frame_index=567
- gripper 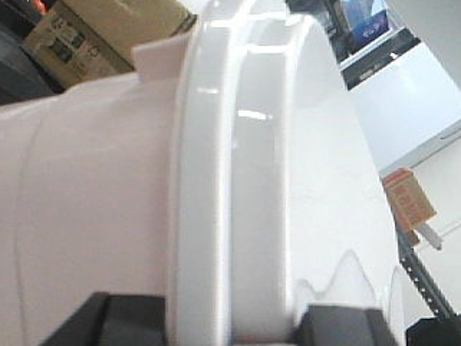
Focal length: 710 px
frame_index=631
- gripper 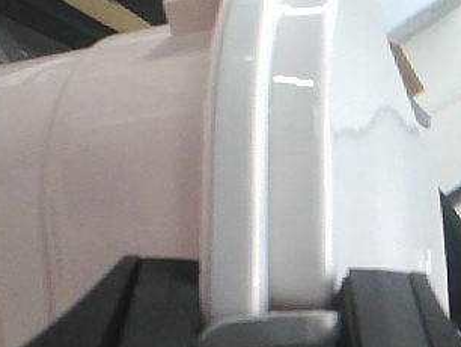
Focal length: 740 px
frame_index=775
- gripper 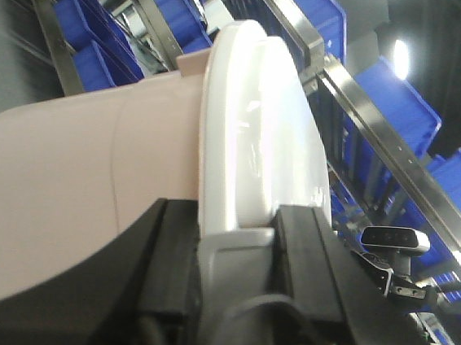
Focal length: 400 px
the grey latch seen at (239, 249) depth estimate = 9.9 cm
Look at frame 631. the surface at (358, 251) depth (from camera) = 12.6 cm
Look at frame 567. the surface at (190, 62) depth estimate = 12.9 cm
